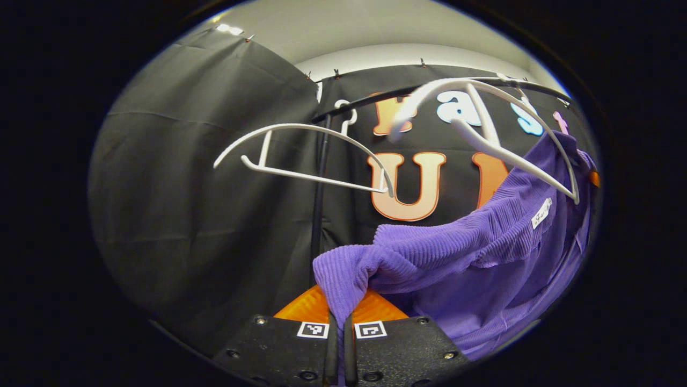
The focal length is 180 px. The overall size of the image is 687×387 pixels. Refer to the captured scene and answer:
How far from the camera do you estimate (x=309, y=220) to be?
2.437 feet

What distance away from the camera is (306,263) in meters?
0.672

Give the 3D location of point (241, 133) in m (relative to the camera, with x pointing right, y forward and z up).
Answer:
(-0.334, 0.465, 0.234)

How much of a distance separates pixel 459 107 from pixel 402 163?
416mm

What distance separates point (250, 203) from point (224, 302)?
39.8 cm

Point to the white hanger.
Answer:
[491, 130]

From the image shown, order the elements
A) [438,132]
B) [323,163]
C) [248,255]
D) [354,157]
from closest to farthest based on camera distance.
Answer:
[323,163], [248,255], [438,132], [354,157]

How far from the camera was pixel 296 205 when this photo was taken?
0.689 meters

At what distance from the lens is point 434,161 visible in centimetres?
59.8

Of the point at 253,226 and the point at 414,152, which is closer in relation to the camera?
the point at 253,226

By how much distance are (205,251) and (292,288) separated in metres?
0.392

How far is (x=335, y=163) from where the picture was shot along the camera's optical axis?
836 millimetres

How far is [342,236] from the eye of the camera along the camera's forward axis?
0.789 m

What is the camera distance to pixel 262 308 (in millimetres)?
456

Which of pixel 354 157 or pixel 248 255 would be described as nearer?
pixel 248 255

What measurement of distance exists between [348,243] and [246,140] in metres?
0.718

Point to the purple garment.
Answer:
(483, 252)

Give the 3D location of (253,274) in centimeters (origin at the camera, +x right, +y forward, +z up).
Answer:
(-29.9, 46.6, -30.0)

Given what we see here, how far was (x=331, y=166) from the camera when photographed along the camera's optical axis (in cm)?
83.0
